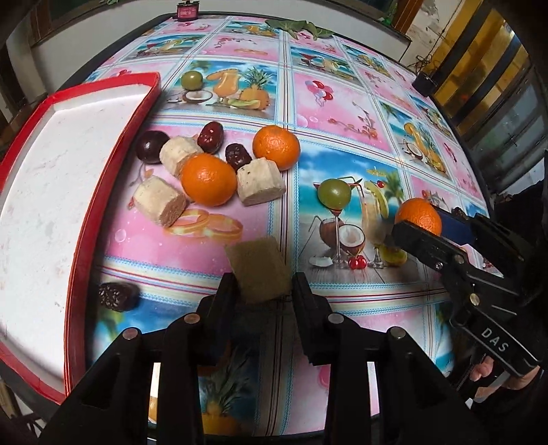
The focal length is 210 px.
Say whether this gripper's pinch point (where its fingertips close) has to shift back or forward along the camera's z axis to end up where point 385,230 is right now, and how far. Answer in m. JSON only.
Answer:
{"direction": "forward", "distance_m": 0.035}

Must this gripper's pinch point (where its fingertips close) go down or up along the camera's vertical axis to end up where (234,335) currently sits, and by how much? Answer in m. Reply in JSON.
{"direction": "down", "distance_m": 0.033}

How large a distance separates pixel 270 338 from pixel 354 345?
69mm

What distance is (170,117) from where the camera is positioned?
0.174 m

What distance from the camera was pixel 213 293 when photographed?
0.123 meters

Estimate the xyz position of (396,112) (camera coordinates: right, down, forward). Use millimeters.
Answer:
(220, -185, 262)

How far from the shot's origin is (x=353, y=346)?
6.1cm

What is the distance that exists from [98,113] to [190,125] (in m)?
0.127

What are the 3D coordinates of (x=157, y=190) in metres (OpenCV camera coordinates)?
(-0.065, -0.021, 0.117)

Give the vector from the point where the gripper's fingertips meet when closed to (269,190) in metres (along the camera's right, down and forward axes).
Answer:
(0.004, -0.056, 0.003)

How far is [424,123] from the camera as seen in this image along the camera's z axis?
0.927ft

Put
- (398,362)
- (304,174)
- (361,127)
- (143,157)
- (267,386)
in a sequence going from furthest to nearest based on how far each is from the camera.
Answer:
(361,127) → (304,174) → (143,157) → (267,386) → (398,362)

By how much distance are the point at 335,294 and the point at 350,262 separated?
2.8 centimetres

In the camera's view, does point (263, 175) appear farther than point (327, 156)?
No

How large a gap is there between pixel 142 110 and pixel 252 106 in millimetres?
111

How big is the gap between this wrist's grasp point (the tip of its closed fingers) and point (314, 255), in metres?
0.041

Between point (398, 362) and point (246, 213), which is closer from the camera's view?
point (398, 362)

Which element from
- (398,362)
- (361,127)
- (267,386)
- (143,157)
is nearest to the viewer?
(398,362)

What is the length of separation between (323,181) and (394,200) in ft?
0.299

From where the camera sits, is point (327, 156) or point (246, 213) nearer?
point (246, 213)

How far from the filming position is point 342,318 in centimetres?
7.7

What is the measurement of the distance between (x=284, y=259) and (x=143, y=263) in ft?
0.310

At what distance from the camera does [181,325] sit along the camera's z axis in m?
0.072

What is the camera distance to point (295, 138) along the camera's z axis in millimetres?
149

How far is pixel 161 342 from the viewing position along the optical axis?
0.216 feet

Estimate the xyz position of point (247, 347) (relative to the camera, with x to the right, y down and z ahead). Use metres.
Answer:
(-0.010, 0.075, 0.113)

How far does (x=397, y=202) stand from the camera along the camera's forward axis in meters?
0.182
